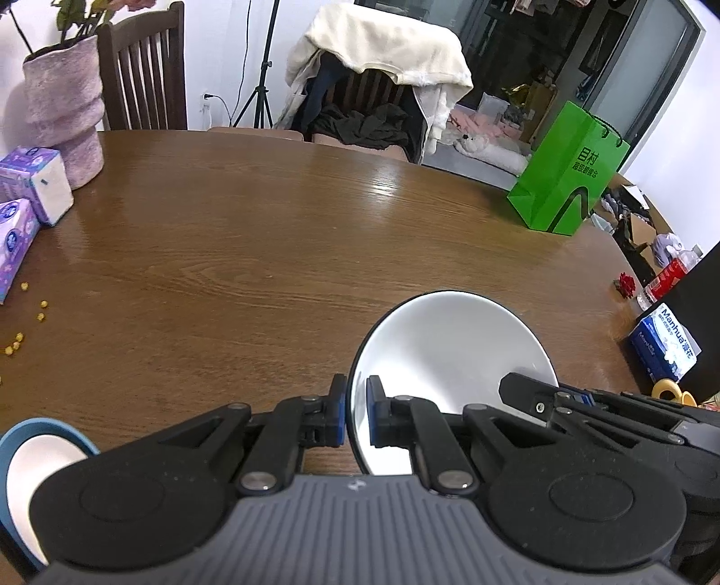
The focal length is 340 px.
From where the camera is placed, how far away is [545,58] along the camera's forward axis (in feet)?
8.858

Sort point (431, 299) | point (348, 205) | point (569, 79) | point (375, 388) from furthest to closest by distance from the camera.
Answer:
point (569, 79), point (348, 205), point (431, 299), point (375, 388)

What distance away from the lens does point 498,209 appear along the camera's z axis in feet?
2.093

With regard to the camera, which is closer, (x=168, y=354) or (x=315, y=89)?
(x=168, y=354)

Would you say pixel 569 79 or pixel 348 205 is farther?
pixel 569 79

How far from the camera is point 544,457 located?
0.198 feet

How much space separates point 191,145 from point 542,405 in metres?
0.628

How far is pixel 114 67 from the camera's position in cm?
45.1

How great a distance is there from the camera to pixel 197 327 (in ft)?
1.056

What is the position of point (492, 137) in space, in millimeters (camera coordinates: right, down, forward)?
(1330, -1599, 2870)

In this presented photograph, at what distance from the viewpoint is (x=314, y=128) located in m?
1.152

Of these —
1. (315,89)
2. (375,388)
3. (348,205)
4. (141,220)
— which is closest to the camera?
(375,388)

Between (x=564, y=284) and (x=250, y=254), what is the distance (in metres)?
0.545

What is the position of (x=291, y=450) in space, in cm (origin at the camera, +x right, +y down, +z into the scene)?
(-1.5, 3.4, 7.0)

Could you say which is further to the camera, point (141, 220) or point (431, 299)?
point (141, 220)

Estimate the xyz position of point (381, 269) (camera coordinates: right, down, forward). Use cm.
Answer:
(3.0, -3.9, 43.9)

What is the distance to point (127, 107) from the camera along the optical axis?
1.928ft

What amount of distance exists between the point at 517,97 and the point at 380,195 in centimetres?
386.2

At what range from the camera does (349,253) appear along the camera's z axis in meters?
0.442

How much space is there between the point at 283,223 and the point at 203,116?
1275 mm

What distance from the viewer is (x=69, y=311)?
0.916 feet

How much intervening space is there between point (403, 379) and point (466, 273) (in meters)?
0.348

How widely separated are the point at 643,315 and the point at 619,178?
7.635 ft
